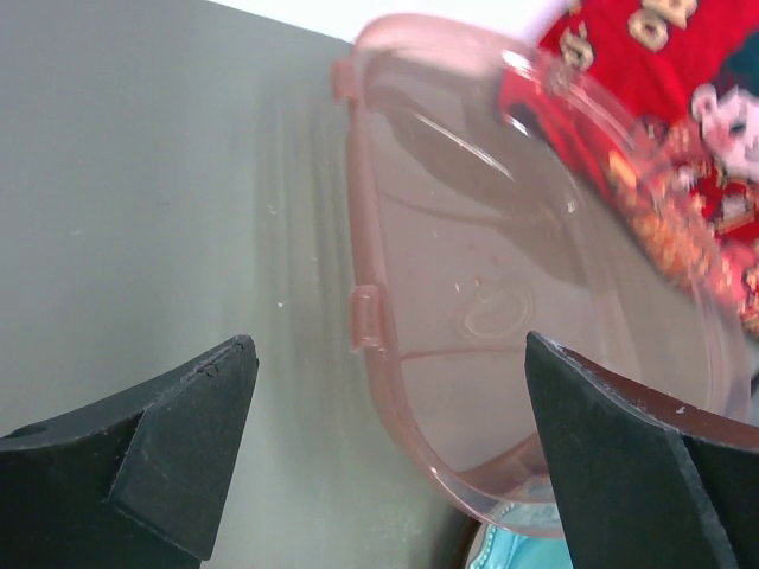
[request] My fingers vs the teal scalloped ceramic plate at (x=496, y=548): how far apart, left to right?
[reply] Roughly 7.2 cm to the right for the teal scalloped ceramic plate at (x=496, y=548).
